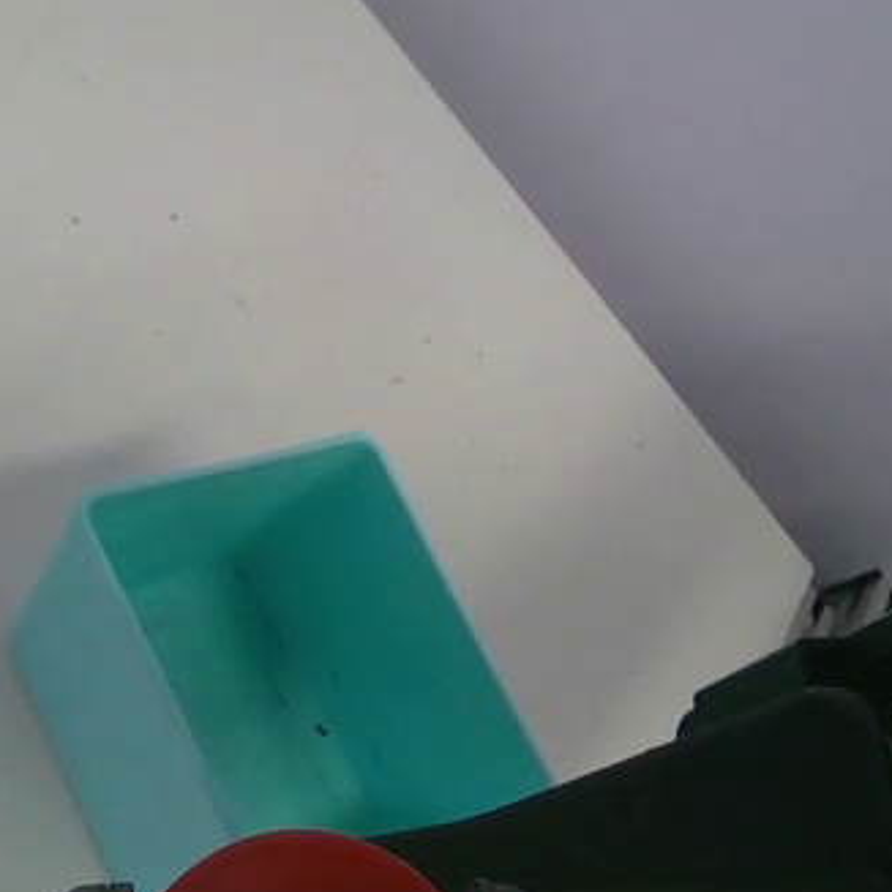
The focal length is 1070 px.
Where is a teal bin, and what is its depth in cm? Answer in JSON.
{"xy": [249, 656], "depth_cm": 34.7}
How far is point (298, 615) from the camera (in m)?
0.343
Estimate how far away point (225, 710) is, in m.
0.333
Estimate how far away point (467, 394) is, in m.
0.483
